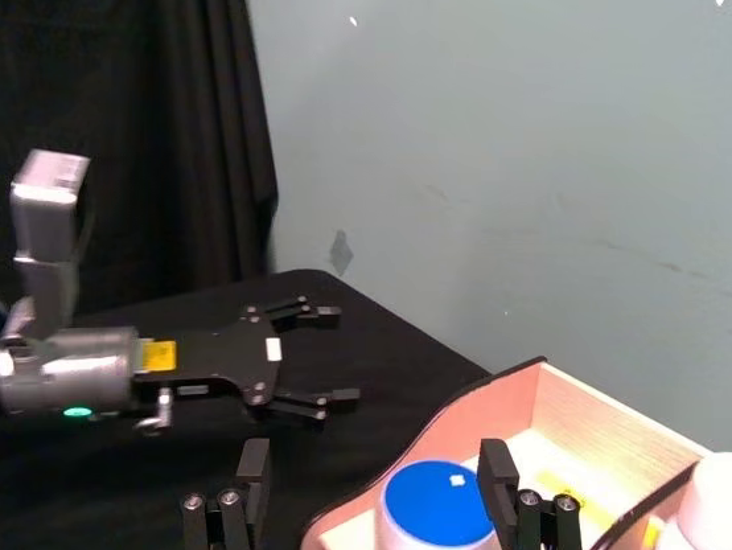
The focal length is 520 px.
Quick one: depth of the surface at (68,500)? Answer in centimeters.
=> Close to 41.0 cm.
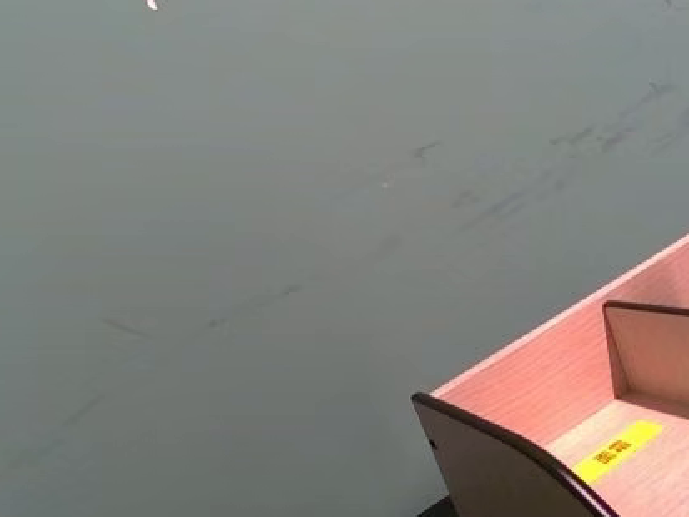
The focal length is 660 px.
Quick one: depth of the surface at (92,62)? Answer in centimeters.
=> Close to 34.1 cm.
